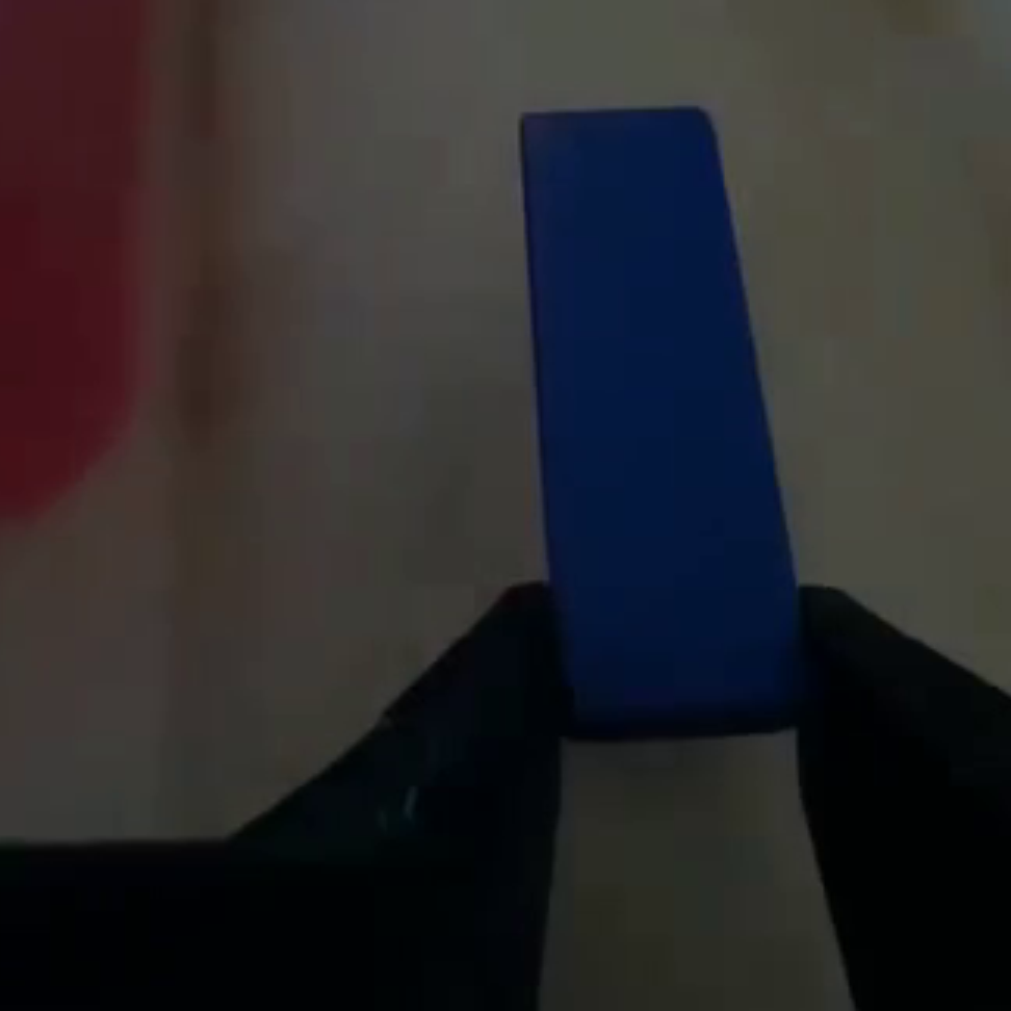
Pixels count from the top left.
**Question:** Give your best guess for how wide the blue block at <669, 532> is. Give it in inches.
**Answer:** 0.9 inches

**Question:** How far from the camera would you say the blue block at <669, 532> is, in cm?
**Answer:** 10.0 centimeters

